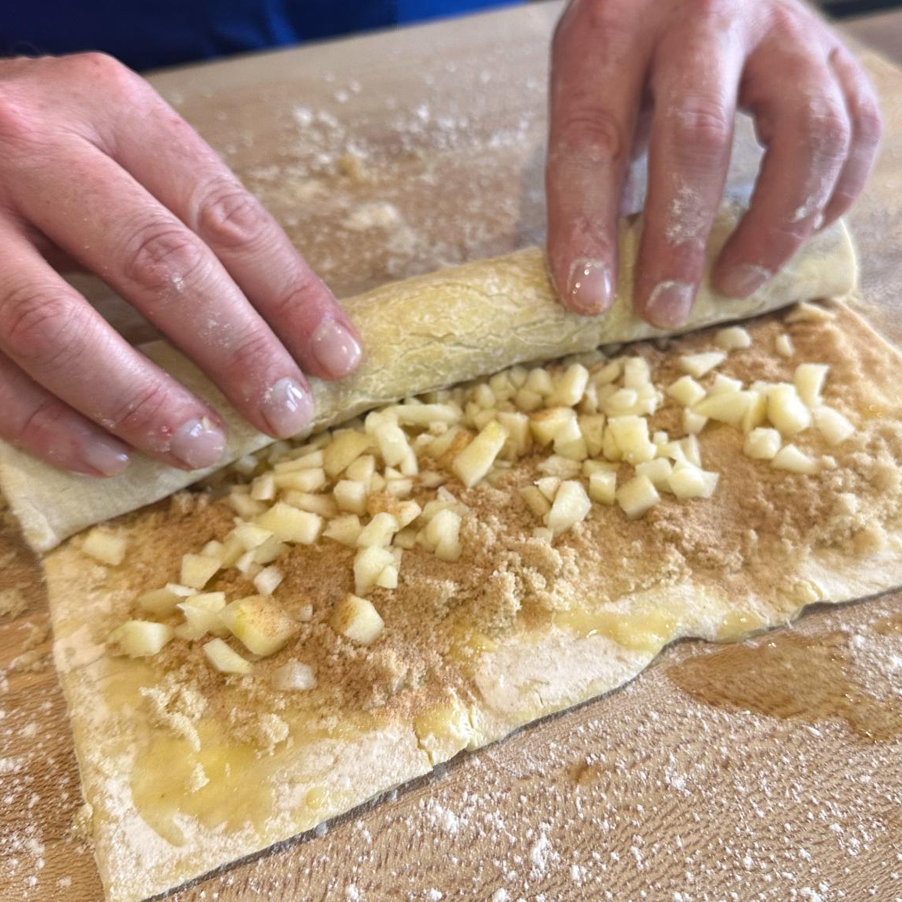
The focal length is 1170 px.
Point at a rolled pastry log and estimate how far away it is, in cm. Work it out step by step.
Pixel: (418, 362)
Endpoints: (5, 493), (843, 230)
Span in pixels = sqrt((843 - 5)^2 + (493 - 230)^2) = 878 px
Physical span: about 25.5 cm
Depth = focal length * physical span / span in pixels = 1170 * 25.5 / 878 = 34.0 cm
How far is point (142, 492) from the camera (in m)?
0.321
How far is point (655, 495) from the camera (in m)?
0.319
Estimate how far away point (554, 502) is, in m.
0.318
